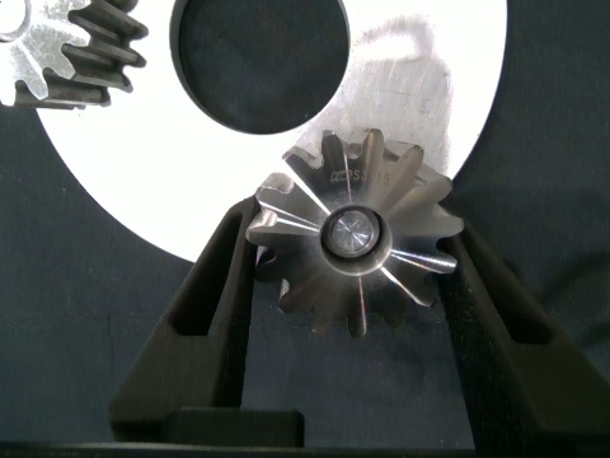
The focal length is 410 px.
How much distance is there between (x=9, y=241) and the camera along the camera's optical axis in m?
0.141

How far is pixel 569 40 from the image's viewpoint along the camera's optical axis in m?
0.123

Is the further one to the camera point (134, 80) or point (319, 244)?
point (134, 80)

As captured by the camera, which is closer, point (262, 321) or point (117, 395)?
point (117, 395)

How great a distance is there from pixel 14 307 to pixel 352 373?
125 millimetres

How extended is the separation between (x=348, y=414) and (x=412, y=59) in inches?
5.01

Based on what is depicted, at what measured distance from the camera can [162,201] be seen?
134 millimetres

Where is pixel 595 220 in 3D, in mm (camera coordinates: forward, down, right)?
(138, -3, 99)

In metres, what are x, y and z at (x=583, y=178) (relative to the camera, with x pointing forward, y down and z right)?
(0.134, -0.017, 0.092)

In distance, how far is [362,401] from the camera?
156 mm

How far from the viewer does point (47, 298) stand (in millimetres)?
146

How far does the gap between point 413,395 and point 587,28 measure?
13.5 centimetres

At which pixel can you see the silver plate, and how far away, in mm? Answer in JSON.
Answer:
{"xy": [436, 88], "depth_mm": 122}

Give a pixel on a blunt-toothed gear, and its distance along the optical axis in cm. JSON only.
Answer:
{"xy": [23, 46], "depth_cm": 9.7}

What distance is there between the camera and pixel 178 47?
0.123 meters

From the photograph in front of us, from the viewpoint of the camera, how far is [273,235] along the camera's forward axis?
97 mm

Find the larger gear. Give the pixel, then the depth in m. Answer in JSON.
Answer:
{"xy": [355, 235], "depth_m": 0.097}

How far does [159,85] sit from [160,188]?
0.032 m

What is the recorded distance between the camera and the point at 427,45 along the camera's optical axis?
0.392 feet

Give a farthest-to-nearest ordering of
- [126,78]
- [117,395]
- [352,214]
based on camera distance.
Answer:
1. [126,78]
2. [352,214]
3. [117,395]
